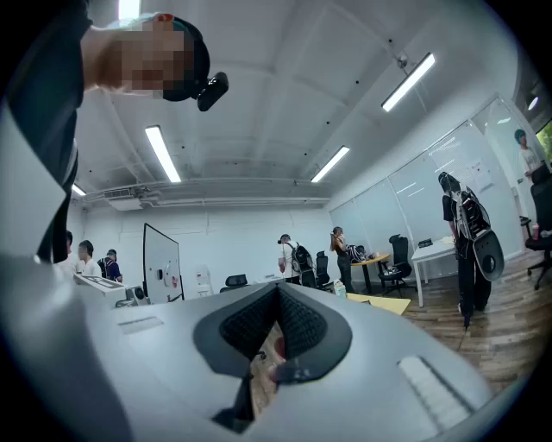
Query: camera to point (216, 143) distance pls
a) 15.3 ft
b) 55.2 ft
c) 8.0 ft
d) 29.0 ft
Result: c)
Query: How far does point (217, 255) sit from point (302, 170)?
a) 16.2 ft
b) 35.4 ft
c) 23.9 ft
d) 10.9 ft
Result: d)
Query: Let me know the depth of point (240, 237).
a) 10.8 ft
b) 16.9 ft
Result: a)
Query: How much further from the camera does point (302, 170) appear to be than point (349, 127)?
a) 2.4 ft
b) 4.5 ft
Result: b)
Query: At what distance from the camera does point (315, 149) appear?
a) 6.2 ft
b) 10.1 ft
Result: b)
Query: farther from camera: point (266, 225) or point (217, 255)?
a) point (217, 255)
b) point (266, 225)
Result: b)
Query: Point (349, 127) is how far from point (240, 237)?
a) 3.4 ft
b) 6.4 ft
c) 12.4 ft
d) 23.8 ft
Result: c)
